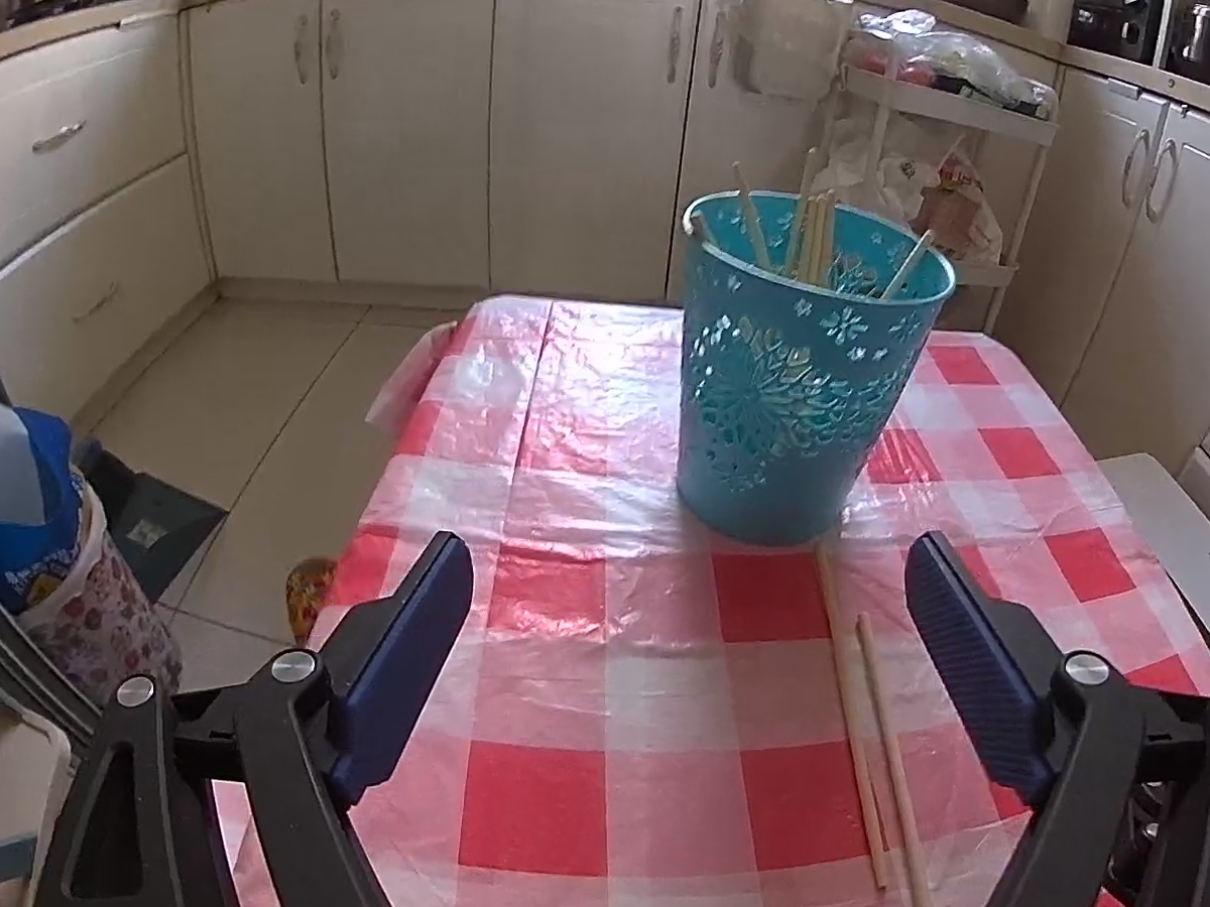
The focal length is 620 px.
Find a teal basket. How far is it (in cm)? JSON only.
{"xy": [793, 375], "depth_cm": 26.0}
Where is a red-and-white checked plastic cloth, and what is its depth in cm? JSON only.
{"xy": [614, 825], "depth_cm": 18.9}
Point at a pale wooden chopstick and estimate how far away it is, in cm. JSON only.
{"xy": [866, 634], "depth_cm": 28.3}
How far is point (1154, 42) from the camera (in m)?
0.869
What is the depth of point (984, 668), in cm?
8.1
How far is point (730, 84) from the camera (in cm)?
104.8
